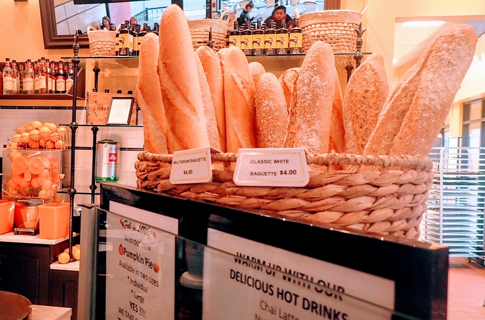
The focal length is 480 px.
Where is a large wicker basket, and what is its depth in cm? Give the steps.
Location: (322, 196)
Edge pixels: (137, 179), (426, 198)
Span in pixels = √((426 - 137)² + (198 - 179)²) = 290 px
Real span ≈ 41.2 cm
Distance from the camera = focal length × real span / span in pixels = 480 × 41.2 / 290 = 68.2 cm
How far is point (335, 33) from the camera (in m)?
2.560
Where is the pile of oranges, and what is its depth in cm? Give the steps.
Location: (40, 136)
Edge pixels: (11, 139), (67, 136)
Span in pixels = √((67 - 11)² + (139 - 136)²) = 56 px
Real span ≈ 38.5 cm
Distance from the camera = focal length × real span / span in pixels = 480 × 38.5 / 56 = 330.0 cm
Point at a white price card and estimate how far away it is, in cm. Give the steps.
Location: (271, 167)
Edge pixels: (236, 168), (307, 168)
Span in pixels = 307 - 236 = 71 px
Real span ≈ 10.1 cm
Distance from the camera = focal length × real span / span in pixels = 480 × 10.1 / 71 = 68.3 cm
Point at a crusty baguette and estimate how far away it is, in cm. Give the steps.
Location: (180, 84)
Edge pixels: (171, 5), (189, 148)
Span in pixels = √((189 - 171)² + (148 - 5)²) = 144 px
Real span ≈ 29.7 cm
Distance from the camera = focal length × real span / span in pixels = 480 × 29.7 / 144 = 99.0 cm
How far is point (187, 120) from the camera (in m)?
0.967
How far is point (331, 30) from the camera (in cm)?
254.9
